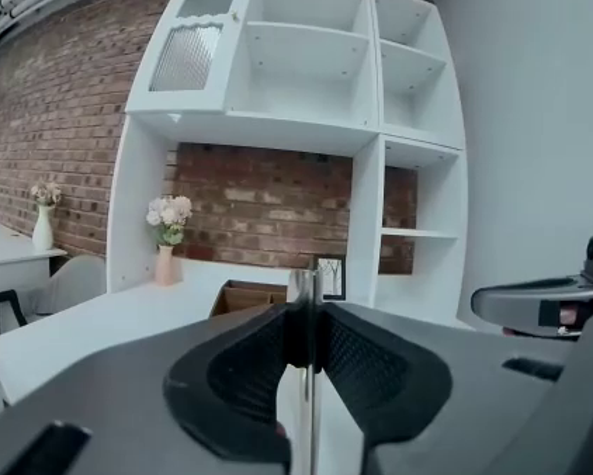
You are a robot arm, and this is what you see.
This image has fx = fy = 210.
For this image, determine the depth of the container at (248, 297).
Approximately 41.8 centimetres.
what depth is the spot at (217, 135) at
Around 60.7 centimetres.
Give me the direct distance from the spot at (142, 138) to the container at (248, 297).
My estimate is 56.5 centimetres.
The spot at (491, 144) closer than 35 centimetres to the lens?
No.
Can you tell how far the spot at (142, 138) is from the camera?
It's 51.8 centimetres away.
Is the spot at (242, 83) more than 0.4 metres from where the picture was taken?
Yes.
